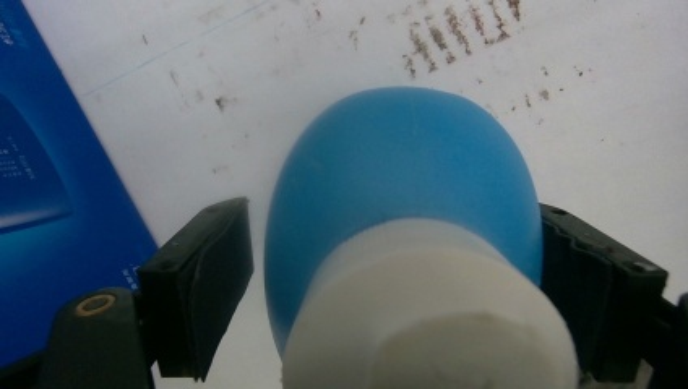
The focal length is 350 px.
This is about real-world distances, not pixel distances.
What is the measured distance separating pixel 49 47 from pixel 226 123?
0.383 feet

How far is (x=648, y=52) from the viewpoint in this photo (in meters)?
0.20

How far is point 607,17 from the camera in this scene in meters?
0.20

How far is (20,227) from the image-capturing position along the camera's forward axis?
0.523 ft

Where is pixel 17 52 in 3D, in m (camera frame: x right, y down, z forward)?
(-0.180, -0.078, 0.192)

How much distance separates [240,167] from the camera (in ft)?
0.74

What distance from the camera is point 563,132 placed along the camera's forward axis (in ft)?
0.70

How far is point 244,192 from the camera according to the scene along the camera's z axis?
9.04 inches

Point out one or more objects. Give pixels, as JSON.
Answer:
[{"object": "white cap", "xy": [430, 316]}, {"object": "bottle", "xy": [398, 170]}]

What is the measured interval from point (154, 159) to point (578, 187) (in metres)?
0.27

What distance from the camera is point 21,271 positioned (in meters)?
0.15

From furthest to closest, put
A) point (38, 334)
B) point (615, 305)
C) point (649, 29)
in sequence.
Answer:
point (649, 29) > point (38, 334) > point (615, 305)

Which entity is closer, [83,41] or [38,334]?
[38,334]

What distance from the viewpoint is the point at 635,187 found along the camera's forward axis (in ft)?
0.71

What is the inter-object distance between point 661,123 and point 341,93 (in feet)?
0.63

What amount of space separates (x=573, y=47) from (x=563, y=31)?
11 millimetres

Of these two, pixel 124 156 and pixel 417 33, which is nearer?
pixel 417 33

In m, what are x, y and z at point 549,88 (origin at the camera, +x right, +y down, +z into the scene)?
(0.122, -0.063, 0.207)
